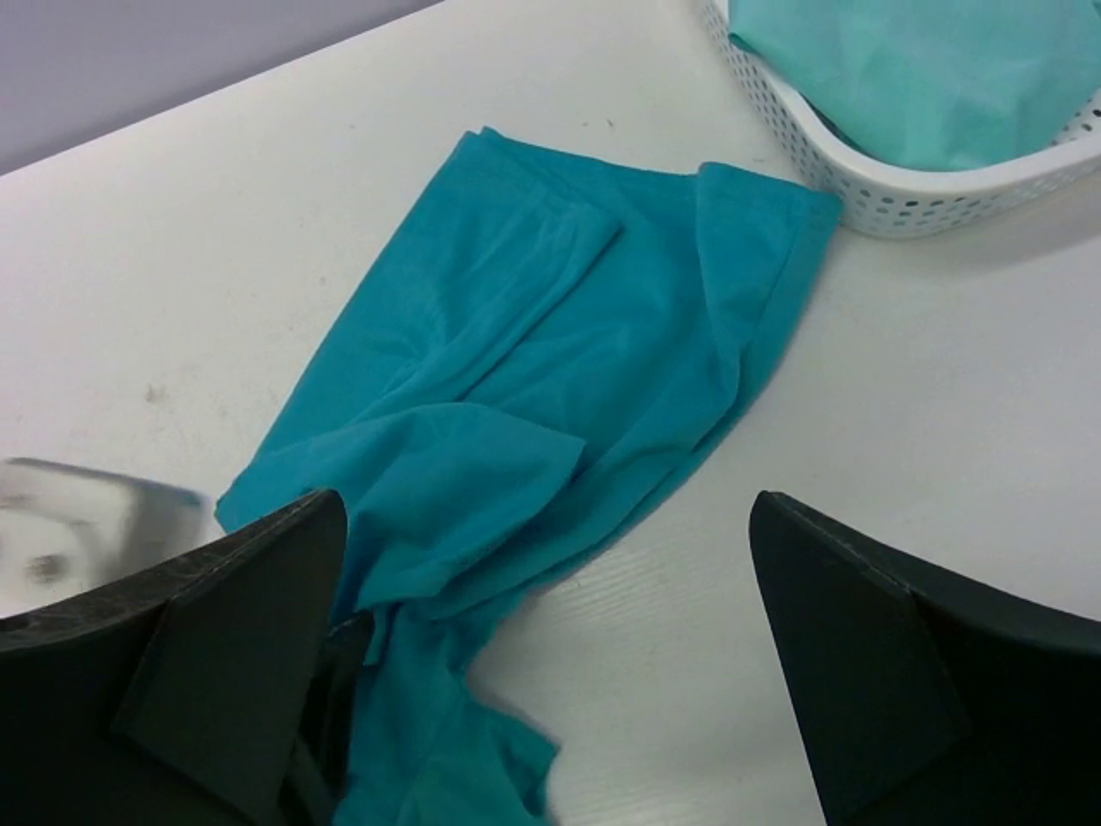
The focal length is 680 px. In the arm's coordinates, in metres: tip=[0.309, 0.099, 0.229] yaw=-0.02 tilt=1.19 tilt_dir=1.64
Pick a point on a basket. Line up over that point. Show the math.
Basket: pixel (859, 191)
Going straight down, the gripper lands at: (639, 576)
Offset right in the image ~ 0.127 m
Offset up in the image ~ 0.191 m
Image right, in the arm's axes = (cos(yaw), sin(yaw)) = (cos(-0.02), sin(-0.02)) = (1.000, -0.020)
Image up, in the arm's axes = (-sin(yaw), cos(yaw)) = (0.020, 1.000)
Move = offset right * image right + offset up * image up = 0.127 * (1.000, -0.020) + 0.191 * (0.020, 1.000) = (0.131, 0.188) m
Goal = tip + move = (0.309, 0.099) + (0.131, 0.188) = (0.440, 0.287) m
Length of the move = sqrt(0.131**2 + 0.188**2) = 0.229 m
Lined up to begin with (within 0.02 m)? 0.229 >= 0.02, so no
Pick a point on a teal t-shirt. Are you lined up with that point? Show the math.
Teal t-shirt: pixel (551, 327)
Going straight down, the gripper lands at: (639, 576)
Offset right in the image ~ -0.048 m
Offset up in the image ~ 0.151 m
Image right, in the arm's axes = (cos(yaw), sin(yaw)) = (cos(-0.02), sin(-0.02)) = (1.000, -0.020)
Image up, in the arm's axes = (-sin(yaw), cos(yaw)) = (0.020, 1.000)
Move = offset right * image right + offset up * image up = -0.048 * (1.000, -0.020) + 0.151 * (0.020, 1.000) = (-0.045, 0.152) m
Goal = tip + move = (0.309, 0.099) + (-0.045, 0.152) = (0.264, 0.251) m
Length of the move = sqrt((-0.045)**2 + 0.152**2) = 0.159 m
Lined up (within 0.02 m)? 0.159 >= 0.02, so no
